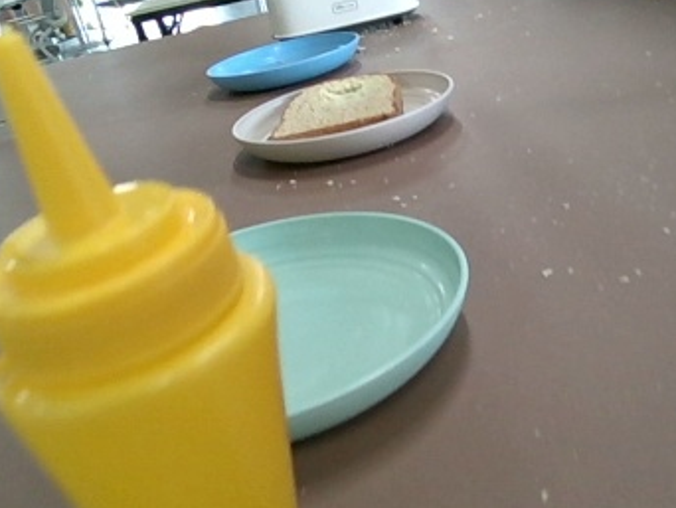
1. Under 700 millimeters from the camera, the spot at column 360, row 52? Write 1 for yes and 0 for no.
0
2. please estimate depth for the spot at column 625, row 451
Give it in mm. No need to be exact.
255 millimeters
3. Any bottle in view? Write 1 for yes and 0 for no.
1
